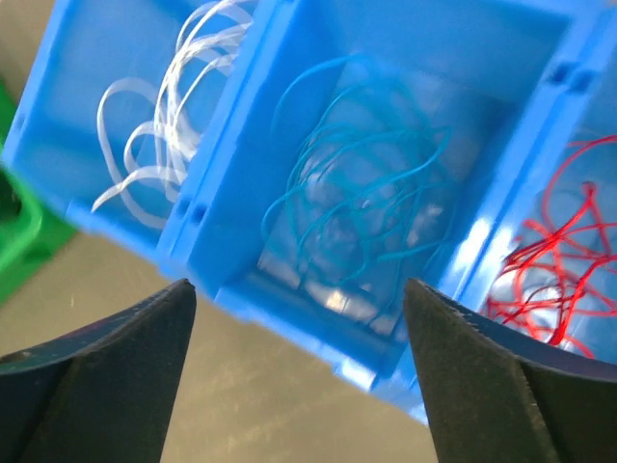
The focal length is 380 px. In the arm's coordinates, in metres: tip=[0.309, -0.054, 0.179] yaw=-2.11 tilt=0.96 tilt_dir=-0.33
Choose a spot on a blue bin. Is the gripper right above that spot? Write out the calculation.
Blue bin: pixel (487, 67)
Where the gripper would land: (357, 270)
Error right in the image ≈ 0.090 m
Error up in the image ≈ 0.133 m
Image right, in the arm's axes = (cos(yaw), sin(yaw)) = (cos(-2.11), sin(-2.11)) = (-0.513, -0.858)
Image up, in the arm's axes = (-sin(yaw), cos(yaw)) = (0.858, -0.513)
Move = error right × image right + error up × image up = 0.090 × (-0.513, -0.858) + 0.133 × (0.858, -0.513) = (0.068, -0.145) m
Target = tip + move = (0.309, -0.054) + (0.068, -0.145) = (0.377, -0.199) m
Distance to move = √(0.068² + (-0.145)²) = 0.160 m
Lined up (within 0.02 m)? 0.160 ≥ 0.02, so no
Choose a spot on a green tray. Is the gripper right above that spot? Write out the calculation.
Green tray: pixel (33, 233)
Where the gripper would land: (357, 270)
Error right in the image ≈ -0.261 m
Error up in the image ≈ 0.028 m
Image right, in the arm's axes = (cos(yaw), sin(yaw)) = (cos(-2.11), sin(-2.11)) = (-0.513, -0.858)
Image up, in the arm's axes = (-sin(yaw), cos(yaw)) = (0.858, -0.513)
Move = error right × image right + error up × image up = -0.261 × (-0.513, -0.858) + 0.028 × (0.858, -0.513) = (0.158, 0.210) m
Target = tip + move = (0.309, -0.054) + (0.158, 0.210) = (0.467, 0.156) m
Distance to move = √(0.158² + 0.210²) = 0.263 m
Lined up (within 0.02 m)? 0.263 ≥ 0.02, so no
